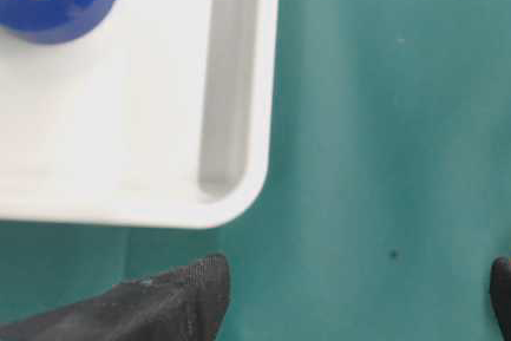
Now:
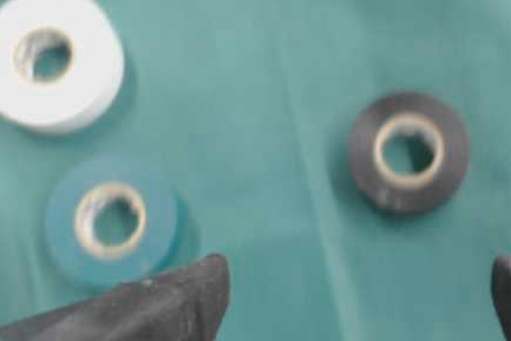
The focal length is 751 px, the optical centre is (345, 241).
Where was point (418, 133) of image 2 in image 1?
out of view
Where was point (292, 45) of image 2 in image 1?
out of view
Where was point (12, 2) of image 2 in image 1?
out of view
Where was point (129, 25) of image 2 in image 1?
out of view
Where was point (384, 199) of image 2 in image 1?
out of view
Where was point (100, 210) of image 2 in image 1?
out of view
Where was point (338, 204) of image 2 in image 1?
out of view
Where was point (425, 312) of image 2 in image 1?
out of view
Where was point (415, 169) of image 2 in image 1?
out of view
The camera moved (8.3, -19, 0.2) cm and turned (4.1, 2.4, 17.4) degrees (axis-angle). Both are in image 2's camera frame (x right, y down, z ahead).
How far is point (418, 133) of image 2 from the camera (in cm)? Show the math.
Match in image 1: out of view, so can't triangulate
Depth ~ 42.4 cm
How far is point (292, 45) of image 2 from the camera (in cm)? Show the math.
Match in image 1: out of view, so can't triangulate
Depth ~ 44.2 cm
